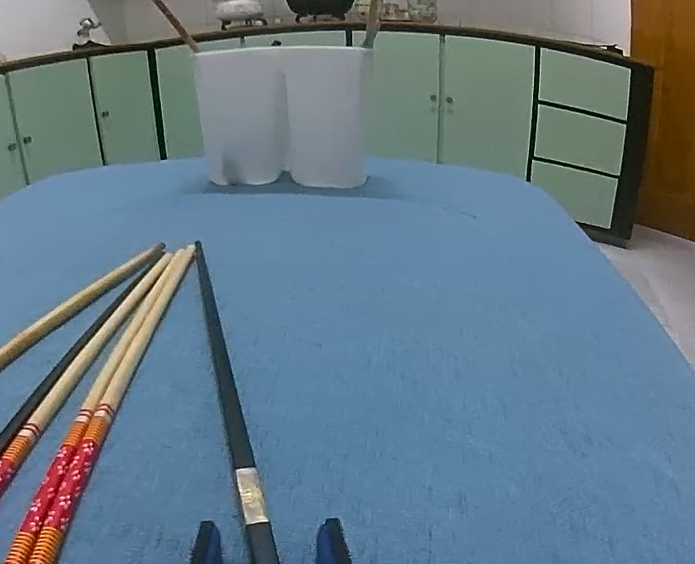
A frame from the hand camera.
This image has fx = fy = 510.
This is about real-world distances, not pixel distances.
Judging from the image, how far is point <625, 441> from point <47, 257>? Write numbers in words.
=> thirty-four centimetres
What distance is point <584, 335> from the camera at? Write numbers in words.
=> twenty-two centimetres
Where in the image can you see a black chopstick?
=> <236, 414>
